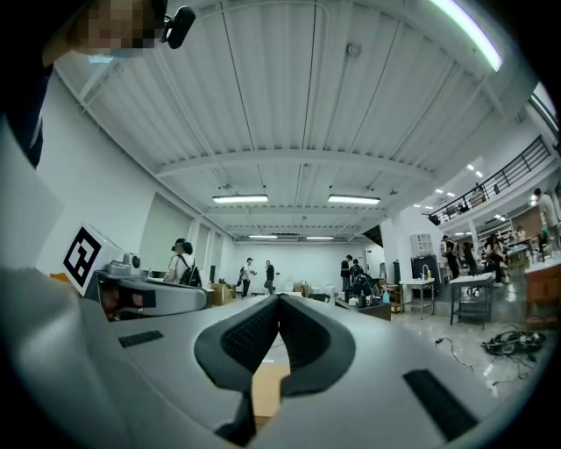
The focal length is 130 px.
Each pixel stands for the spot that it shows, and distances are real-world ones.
**Question:** How far is it from point <195, 245> over to point <227, 139>?
**Answer:** 3.02 m

**Question:** Which is farther from the spot the photo was taken from, point <287, 181> or point <195, 245>?
**Answer:** point <195, 245>

**Question:** Can you measure point <237, 181> to point <287, 181>?
**Answer:** 1.01 m

**Question:** Need to know the nearer one: point <227, 139> or point <237, 181>.
**Answer:** point <227, 139>

**Question:** Point <387, 255>: how much farther than point <267, 191>?
**Answer:** 0.66 m

**Question:** Check whether the distance from the camera to point <210, 259> is below 9 m.
**Answer:** yes

**Question:** Please compute the straight-line distance between point <387, 255> and point <210, 259>.
**Answer:** 5.83 m

